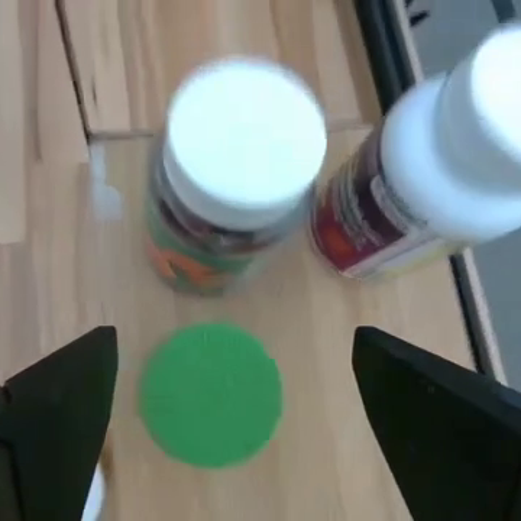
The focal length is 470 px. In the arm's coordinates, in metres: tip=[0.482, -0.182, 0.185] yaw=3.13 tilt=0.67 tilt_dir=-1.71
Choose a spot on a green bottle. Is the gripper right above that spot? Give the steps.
Green bottle: pixel (212, 394)
Where the gripper would land: (220, 359)
Offset right in the picture ~ -0.003 m
Offset up in the picture ~ -0.010 m
Picture right, in the arm's axes = (cos(yaw), sin(yaw)) = (cos(3.13), sin(3.13)) = (-1.000, 0.012)
Picture up, in the arm's axes = (-sin(yaw), cos(yaw)) = (-0.012, -1.000)
Move = offset right * picture right + offset up * picture up = -0.003 * (-1.000, 0.012) + (-0.010) * (-0.012, -1.000) = (0.003, 0.010) m
New position = tip + move = (0.482, -0.182) + (0.003, 0.010) = (0.485, -0.172) m
Distance to move = sqrt(0.003**2 + 0.010**2) = 0.010 m
Lined up (within 0.02 m)? 0.010 < 0.02, so yes
